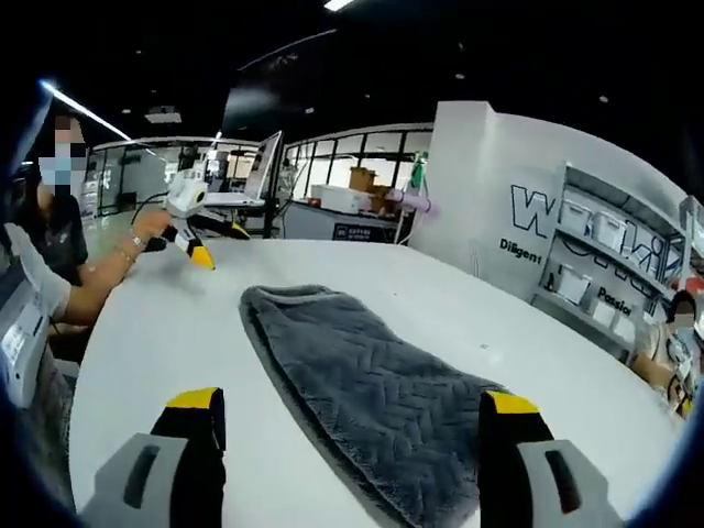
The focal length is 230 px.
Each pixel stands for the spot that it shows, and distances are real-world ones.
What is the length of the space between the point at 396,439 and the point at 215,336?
0.246 meters

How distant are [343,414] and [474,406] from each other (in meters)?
0.122

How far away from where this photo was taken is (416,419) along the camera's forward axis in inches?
6.63

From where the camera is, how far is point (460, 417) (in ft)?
0.545

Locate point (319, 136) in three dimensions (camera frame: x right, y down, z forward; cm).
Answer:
(-82.8, -351.1, 475.1)

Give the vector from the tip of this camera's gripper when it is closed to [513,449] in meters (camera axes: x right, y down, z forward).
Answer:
(0.043, 0.002, -0.078)

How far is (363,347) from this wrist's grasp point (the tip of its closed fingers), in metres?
0.133

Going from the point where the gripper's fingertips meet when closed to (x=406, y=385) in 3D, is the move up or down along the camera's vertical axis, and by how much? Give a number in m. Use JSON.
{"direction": "down", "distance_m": 0.047}

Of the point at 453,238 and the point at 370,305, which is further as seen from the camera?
the point at 453,238

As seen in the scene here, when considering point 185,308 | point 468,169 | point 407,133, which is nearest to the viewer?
point 185,308

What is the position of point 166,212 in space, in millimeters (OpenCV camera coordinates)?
(-358, -133, 321)

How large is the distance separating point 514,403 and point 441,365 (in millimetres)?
173

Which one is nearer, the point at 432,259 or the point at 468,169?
the point at 432,259

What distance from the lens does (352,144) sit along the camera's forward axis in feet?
13.913

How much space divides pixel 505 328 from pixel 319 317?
1.498ft

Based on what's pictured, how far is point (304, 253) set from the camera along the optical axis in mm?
679

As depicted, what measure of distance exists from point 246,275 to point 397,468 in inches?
17.33

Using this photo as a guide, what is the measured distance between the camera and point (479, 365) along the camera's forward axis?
1.036ft

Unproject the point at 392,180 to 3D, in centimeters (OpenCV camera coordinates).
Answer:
(64.8, -172.5, 363.2)

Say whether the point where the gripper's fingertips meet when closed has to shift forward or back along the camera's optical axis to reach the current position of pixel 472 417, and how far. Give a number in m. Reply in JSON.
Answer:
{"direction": "forward", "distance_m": 0.036}

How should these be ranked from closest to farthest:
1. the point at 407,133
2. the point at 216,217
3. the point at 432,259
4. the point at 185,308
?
the point at 185,308
the point at 216,217
the point at 432,259
the point at 407,133

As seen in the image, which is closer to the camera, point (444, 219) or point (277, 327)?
point (277, 327)

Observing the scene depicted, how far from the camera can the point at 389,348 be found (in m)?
0.266

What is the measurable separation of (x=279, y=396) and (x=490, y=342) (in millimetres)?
393

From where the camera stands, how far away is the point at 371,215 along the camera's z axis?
8.243ft

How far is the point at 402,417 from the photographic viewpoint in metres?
0.170

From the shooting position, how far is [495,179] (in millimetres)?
2053
